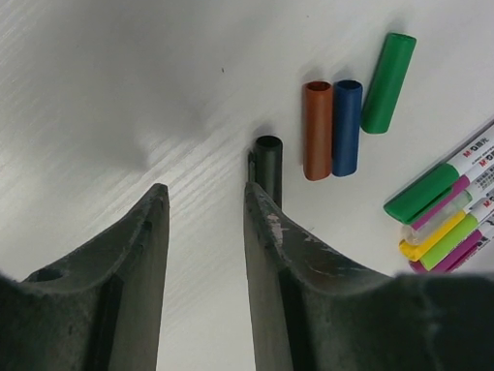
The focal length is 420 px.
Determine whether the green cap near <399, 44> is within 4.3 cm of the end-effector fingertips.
no

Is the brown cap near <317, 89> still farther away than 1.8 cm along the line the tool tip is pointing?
yes

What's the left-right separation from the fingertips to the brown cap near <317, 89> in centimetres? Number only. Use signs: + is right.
4.4

